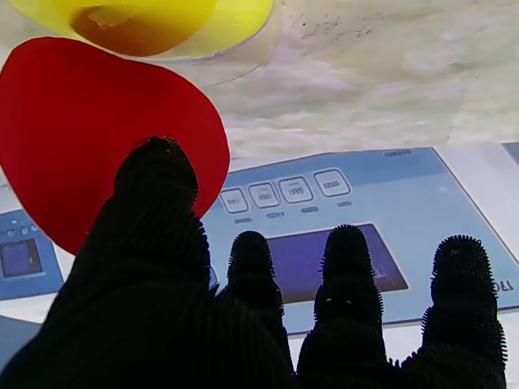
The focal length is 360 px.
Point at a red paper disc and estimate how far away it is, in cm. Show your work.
Pixel: (84, 102)
Endpoints: (0, 162), (209, 100)
Size in the image = sqrt((209 - 0)^2 + (162 - 100)^2) = 218 px
True size: about 6.9 cm
Depth = focal length * true size / size in the image = 360 * 6.9 / 218 = 11.4 cm
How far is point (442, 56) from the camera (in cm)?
16.0
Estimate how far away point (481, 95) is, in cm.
20.5
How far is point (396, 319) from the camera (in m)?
0.331
